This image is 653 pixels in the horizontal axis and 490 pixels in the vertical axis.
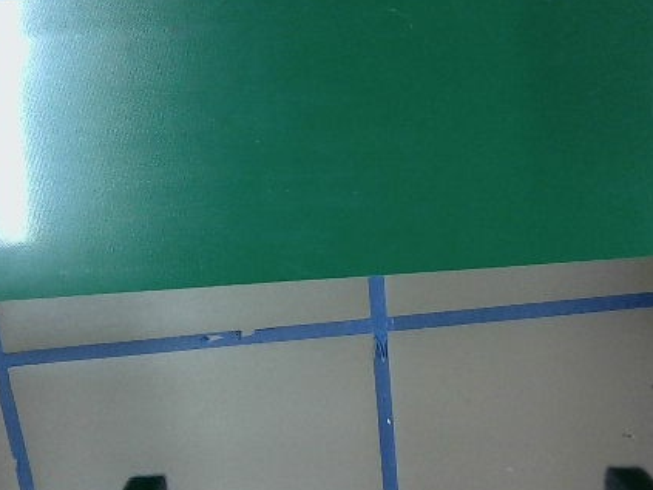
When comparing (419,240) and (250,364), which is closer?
(419,240)

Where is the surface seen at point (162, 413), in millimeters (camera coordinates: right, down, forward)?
(-107, 110, 473)

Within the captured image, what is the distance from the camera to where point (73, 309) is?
0.452 meters

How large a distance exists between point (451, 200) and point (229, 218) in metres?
0.112

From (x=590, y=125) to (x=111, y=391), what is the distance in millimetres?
331

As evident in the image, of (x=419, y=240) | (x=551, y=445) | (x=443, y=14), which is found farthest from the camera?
(x=551, y=445)

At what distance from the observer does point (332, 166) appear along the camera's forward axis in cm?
35.4

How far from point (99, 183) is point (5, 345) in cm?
16.7

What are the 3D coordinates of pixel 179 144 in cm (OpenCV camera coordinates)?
(-7.2, -4.9, 35.2)

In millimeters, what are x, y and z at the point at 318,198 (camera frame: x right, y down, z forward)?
(-4, -23, 358)

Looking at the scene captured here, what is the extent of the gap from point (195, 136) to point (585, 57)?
0.192 meters

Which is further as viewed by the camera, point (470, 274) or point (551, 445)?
point (551, 445)

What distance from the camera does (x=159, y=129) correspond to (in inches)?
13.77

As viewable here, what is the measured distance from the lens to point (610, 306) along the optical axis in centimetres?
45.1

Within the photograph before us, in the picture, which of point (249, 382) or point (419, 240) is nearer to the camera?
point (419, 240)

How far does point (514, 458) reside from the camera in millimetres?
482

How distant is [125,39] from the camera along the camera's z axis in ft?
1.112

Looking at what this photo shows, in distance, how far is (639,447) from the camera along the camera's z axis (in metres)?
0.480

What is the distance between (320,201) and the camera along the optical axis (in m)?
0.358

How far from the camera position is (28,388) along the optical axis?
46.8cm

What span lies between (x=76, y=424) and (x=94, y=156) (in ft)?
0.683

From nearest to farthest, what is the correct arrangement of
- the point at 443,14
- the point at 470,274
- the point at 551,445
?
the point at 443,14 < the point at 470,274 < the point at 551,445

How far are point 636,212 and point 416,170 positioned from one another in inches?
4.45
